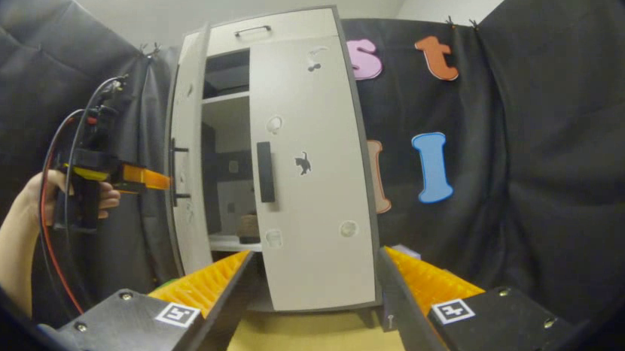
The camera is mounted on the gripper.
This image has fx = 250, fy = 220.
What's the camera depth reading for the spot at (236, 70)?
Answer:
Roughly 0.725 m.
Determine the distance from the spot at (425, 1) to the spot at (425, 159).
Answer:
1.647 m
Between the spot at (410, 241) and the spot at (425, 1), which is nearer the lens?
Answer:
The nearer one is the spot at (410, 241).
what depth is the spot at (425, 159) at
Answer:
That's 0.889 m.
